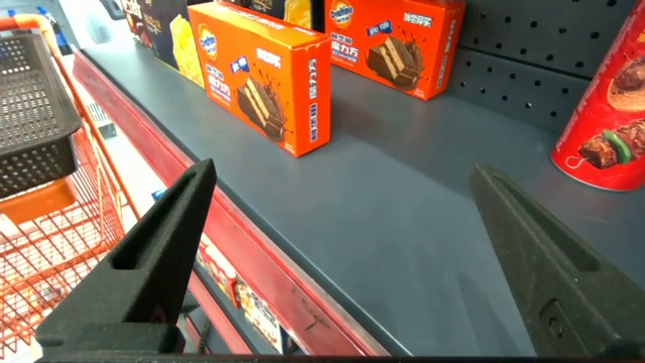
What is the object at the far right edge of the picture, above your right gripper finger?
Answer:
It is a red cylindrical can with pictures of food on it.
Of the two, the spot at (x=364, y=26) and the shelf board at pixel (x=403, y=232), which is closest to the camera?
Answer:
The shelf board at pixel (x=403, y=232).
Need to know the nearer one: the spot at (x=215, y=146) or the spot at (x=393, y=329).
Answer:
The spot at (x=393, y=329).
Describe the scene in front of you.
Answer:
You are facing a dark grey store shelf with a red front edge, and the two black fingers of your gripper are in view. Orange snack boxes stand towards the back of the shelf, with a red can off to the right. On the left, beside the shelf, there is an orange wire shopping cart with a dark basket.
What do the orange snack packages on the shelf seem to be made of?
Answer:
They seem to be made of thin printed cardboard.
